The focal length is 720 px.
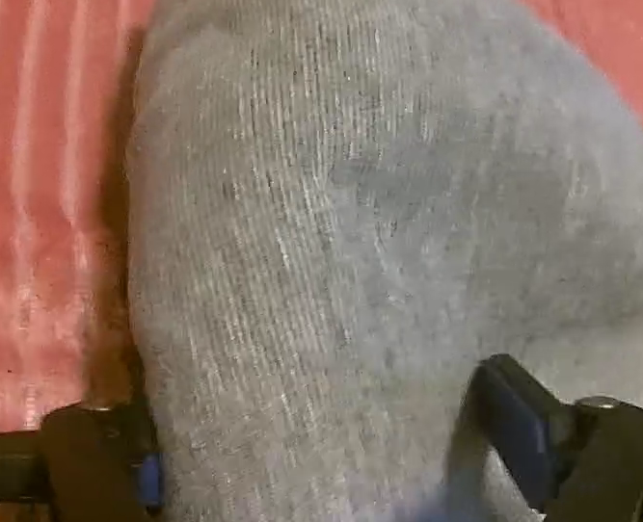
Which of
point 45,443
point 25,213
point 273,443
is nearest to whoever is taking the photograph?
point 45,443

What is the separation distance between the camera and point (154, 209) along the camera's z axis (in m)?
0.126

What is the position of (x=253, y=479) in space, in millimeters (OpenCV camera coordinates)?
(-11, 34, 109)

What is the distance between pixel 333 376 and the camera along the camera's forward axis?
119 mm

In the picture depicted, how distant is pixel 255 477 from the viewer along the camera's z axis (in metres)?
0.109

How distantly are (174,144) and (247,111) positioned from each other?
0.58 inches

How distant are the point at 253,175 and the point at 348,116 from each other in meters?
0.019

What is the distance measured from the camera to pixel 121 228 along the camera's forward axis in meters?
0.153

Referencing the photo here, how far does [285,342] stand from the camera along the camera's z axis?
0.118m

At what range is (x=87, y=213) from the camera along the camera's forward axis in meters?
0.150

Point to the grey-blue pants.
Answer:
(344, 157)

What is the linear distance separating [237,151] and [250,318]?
29 mm

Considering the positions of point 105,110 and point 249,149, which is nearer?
point 249,149

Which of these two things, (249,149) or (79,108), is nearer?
(249,149)

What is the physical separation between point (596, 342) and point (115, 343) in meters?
0.111

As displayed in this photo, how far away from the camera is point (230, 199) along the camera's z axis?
4.78 inches

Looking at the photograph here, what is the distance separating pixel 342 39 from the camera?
0.120 metres

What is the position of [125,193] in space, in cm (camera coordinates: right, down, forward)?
(-4.4, -1.5, 15.8)
